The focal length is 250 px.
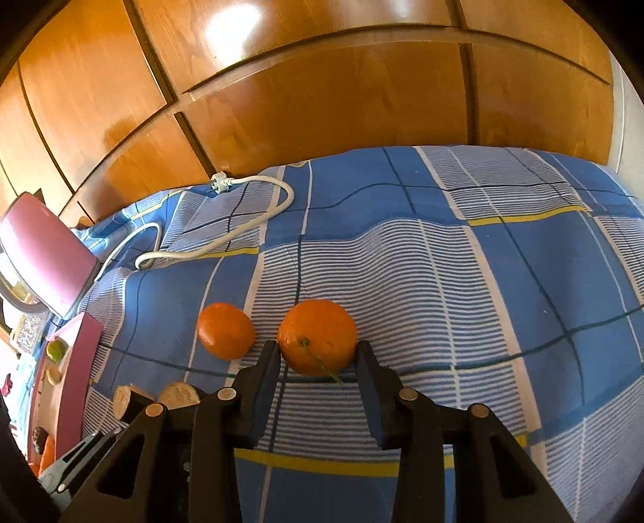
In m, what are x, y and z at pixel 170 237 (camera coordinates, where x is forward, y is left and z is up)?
(0.278, 0.190, 0.056)

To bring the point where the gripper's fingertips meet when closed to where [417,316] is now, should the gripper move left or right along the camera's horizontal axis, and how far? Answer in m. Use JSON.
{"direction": "right", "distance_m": 0.055}

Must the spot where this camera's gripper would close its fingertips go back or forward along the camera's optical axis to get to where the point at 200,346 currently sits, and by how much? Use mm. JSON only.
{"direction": "forward", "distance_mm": 32}

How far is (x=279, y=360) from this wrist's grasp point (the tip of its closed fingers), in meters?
0.02

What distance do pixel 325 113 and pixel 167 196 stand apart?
0.28m

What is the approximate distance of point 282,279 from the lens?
17.8cm

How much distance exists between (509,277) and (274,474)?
180 mm

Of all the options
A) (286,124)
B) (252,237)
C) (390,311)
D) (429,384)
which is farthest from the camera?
(286,124)

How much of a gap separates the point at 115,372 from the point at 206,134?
322 millimetres

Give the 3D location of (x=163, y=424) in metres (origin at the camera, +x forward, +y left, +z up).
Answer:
(0.058, 0.049, -0.046)

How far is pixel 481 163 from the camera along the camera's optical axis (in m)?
0.21

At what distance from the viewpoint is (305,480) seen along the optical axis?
91mm

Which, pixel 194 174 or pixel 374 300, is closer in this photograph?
pixel 374 300

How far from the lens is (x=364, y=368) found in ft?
0.32

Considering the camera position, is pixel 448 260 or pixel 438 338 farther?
pixel 448 260

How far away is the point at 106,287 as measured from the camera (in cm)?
24.7

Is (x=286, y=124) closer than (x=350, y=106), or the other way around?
(x=350, y=106)

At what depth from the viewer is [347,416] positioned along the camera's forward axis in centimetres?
10.8

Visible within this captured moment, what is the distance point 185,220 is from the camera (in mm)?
292

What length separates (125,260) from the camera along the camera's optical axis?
268 millimetres

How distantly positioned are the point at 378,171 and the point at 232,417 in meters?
0.24

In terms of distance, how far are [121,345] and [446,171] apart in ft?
1.23

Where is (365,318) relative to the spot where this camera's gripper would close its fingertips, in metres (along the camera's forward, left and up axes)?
(0.011, -0.027, 0.015)

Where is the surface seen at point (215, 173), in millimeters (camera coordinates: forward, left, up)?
(337, 156, 167)

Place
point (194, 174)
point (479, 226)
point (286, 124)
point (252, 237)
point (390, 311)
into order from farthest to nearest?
point (194, 174)
point (286, 124)
point (252, 237)
point (479, 226)
point (390, 311)

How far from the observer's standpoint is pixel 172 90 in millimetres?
226

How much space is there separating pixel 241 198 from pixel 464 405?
0.28 m
